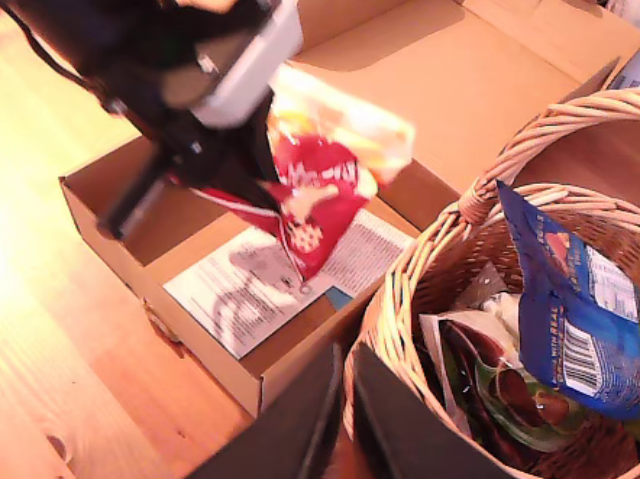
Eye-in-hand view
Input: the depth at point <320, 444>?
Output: 9.7 centimetres.
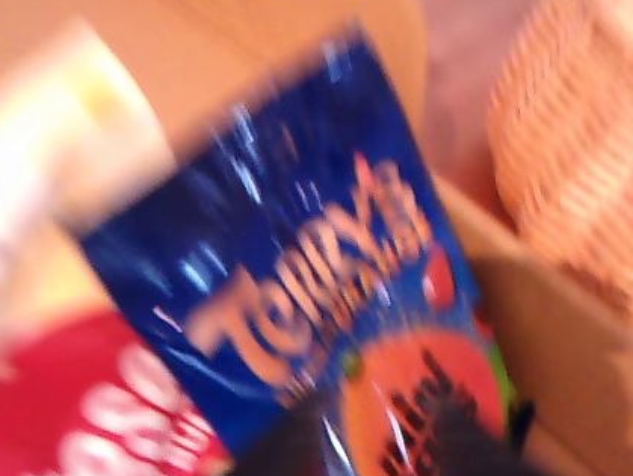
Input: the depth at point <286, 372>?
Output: 16.1 centimetres.
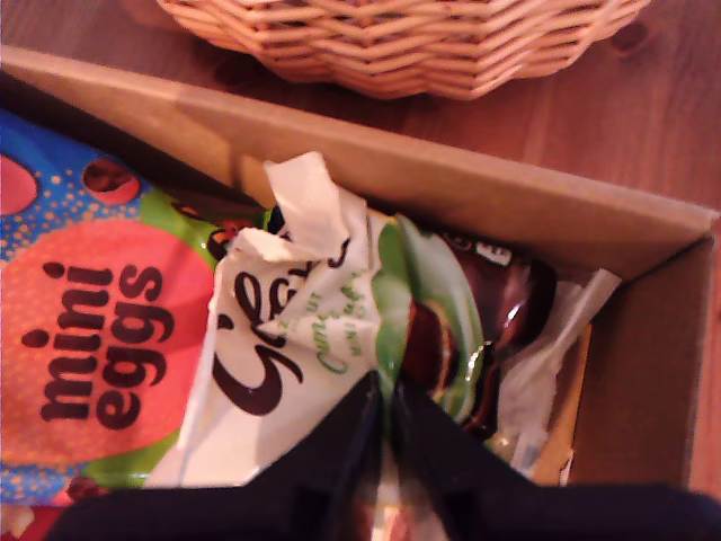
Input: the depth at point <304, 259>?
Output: 13.2 centimetres.
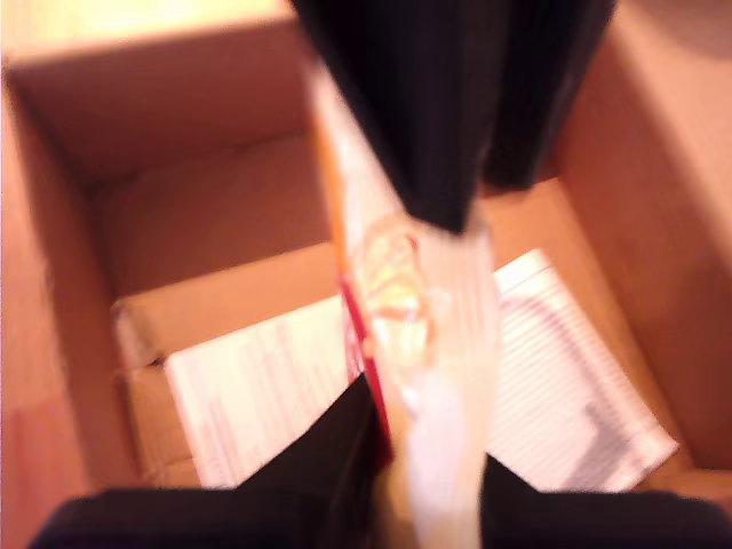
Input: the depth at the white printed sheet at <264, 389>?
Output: 19.1 centimetres.
